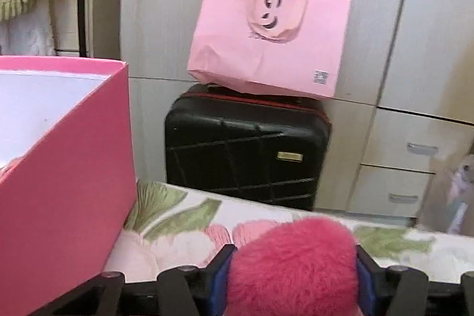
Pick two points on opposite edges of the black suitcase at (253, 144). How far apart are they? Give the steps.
Physical span ≈ 34.5 cm
Edges: (165, 128), (323, 157)
Span in pixels = sqrt((323 - 165)^2 + (157 - 128)^2) = 161 px
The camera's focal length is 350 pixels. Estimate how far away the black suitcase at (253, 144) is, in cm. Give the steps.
Distance from the camera = focal length * physical span / span in pixels = 350 * 34.5 / 161 = 75.0 cm
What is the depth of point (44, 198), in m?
0.125
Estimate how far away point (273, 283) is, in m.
0.126
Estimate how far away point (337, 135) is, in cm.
96.5
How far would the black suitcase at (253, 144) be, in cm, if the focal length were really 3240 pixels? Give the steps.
Distance from the camera = focal length * physical span / span in pixels = 3240 * 34.5 / 161 = 694.3 cm
